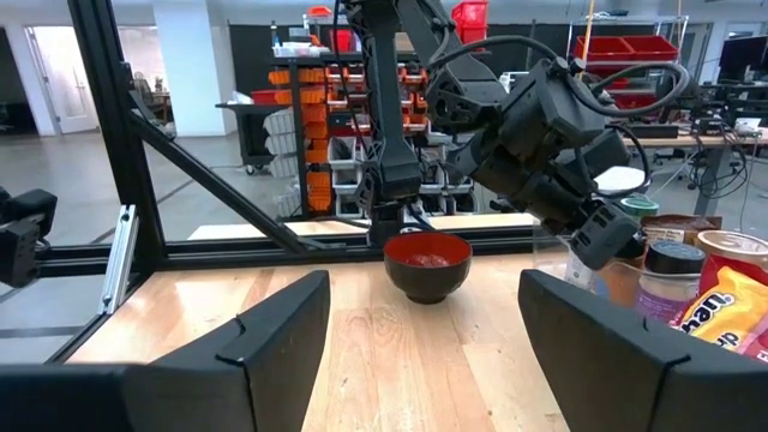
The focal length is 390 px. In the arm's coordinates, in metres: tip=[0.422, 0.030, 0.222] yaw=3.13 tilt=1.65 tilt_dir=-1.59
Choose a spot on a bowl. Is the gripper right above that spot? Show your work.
Bowl: pixel (427, 256)
Going straight down, the gripper lands: below the image
Error right in the image ~ 0.042 m
Error up in the image ~ 0.405 m
Image right, in the arm's axes = (cos(yaw), sin(yaw)) = (cos(3.13), sin(3.13)) = (-1.000, 0.012)
Image up, in the arm's axes = (-sin(yaw), cos(yaw)) = (-0.012, -1.000)
Move = error right * image right + error up * image up = 0.042 * (-1.000, 0.012) + 0.405 * (-0.012, -1.000) = (-0.047, -0.404) m
Goal = tip + move = (0.422, 0.030) + (-0.047, -0.404) = (0.375, -0.374) m
Length of the move = sqrt((-0.047)**2 + (-0.404)**2) = 0.407 m
Lined up (within 0.02 m)? 0.407 >= 0.02, so no
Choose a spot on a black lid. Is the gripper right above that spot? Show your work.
Black lid: pixel (673, 258)
Going straight down, the gripper lands: below the image
Error right in the image ~ 0.252 m
Error up in the image ~ 0.229 m
Image right, in the arm's axes = (cos(yaw), sin(yaw)) = (cos(3.13), sin(3.13)) = (-1.000, 0.012)
Image up, in the arm's axes = (-sin(yaw), cos(yaw)) = (-0.012, -1.000)
Move = error right * image right + error up * image up = 0.252 * (-1.000, 0.012) + 0.229 * (-0.012, -1.000) = (-0.255, -0.226) m
Goal = tip + move = (0.422, 0.030) + (-0.255, -0.226) = (0.167, -0.196) m
Length of the move = sqrt((-0.255)**2 + (-0.226)**2) = 0.341 m
Lined up (within 0.02 m)? 0.341 >= 0.02, so no
